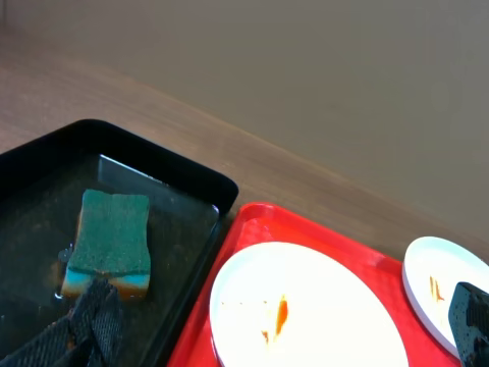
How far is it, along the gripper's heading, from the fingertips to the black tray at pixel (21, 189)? 19.0 cm
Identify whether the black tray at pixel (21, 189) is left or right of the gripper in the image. Left
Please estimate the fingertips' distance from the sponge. 20.3 cm
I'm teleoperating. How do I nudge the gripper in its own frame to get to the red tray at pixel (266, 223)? Left by 2.4 cm, then down by 15.1 cm, then forward by 27.5 cm
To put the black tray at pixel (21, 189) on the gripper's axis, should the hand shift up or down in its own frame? Down
